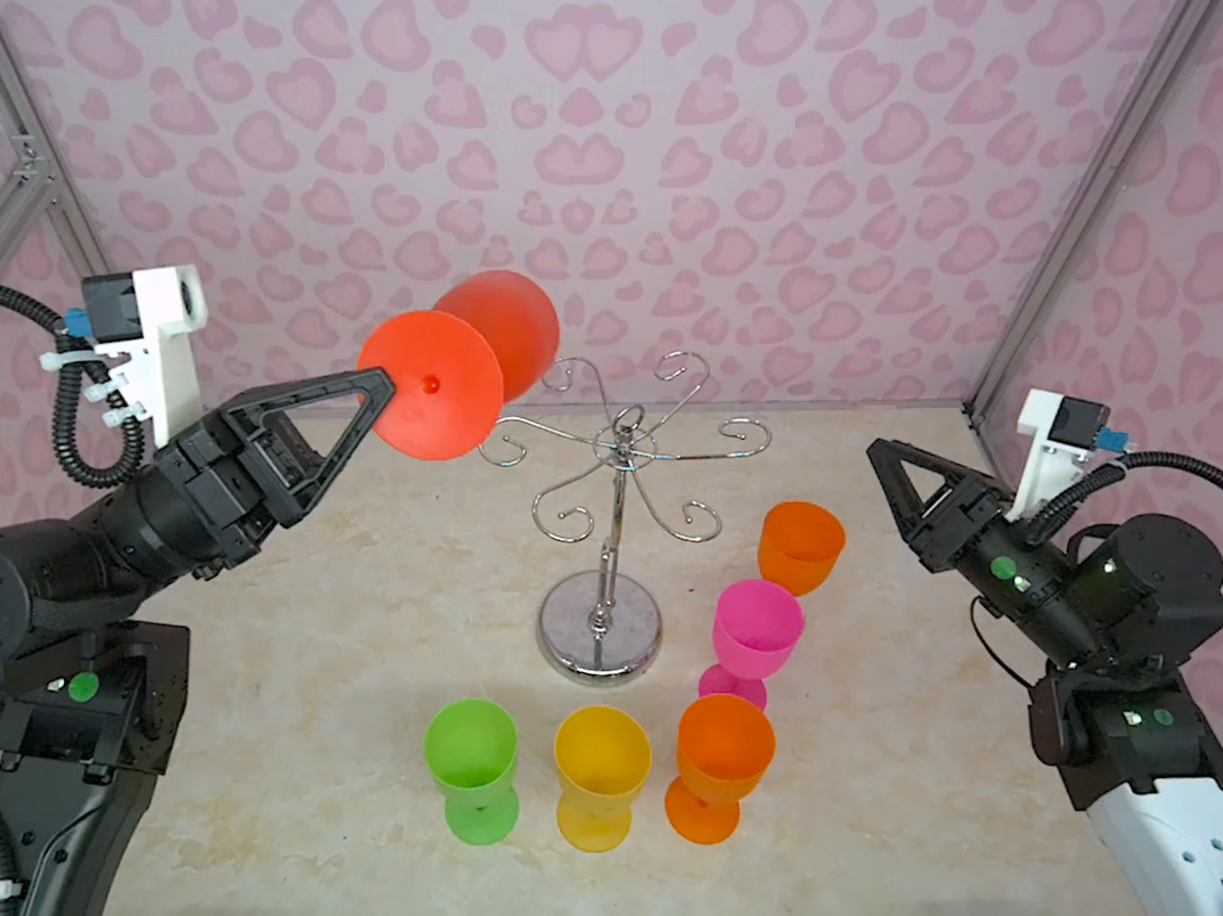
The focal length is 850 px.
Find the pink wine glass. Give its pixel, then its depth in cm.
(757, 627), 87.6 cm
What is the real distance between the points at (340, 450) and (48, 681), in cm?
16.7
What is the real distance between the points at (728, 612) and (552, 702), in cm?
23.5
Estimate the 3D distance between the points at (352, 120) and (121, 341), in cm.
63.8
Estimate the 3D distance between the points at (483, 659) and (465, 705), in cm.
21.0
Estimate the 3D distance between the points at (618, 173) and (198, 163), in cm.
48.1
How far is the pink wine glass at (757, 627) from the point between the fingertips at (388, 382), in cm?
57.8
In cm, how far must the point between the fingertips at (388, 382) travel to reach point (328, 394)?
3.0
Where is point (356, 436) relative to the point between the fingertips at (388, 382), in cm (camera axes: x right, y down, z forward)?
-1.6, 2.8, -0.1
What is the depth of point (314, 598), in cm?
103.8
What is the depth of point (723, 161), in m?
0.98
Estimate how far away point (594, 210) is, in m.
1.03
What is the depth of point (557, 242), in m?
1.06
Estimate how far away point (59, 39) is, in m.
0.87
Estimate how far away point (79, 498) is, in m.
1.06
